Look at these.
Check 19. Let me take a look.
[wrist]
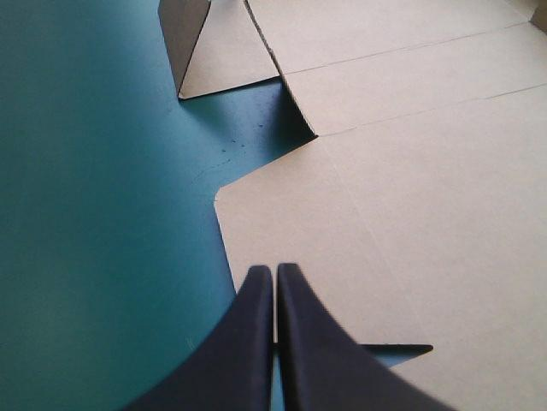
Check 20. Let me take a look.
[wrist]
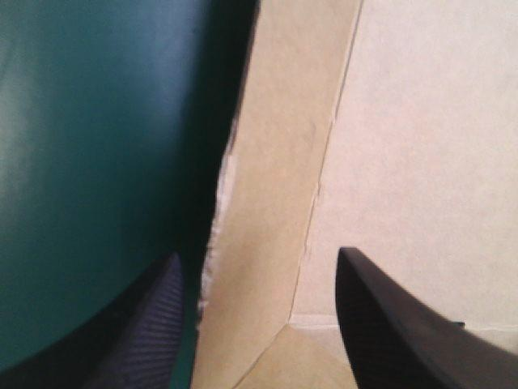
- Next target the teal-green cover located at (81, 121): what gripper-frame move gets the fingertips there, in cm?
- left by 7.7 cm, up by 3.1 cm and forward by 7.2 cm
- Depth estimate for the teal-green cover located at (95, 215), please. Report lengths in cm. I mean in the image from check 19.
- 31.8 cm
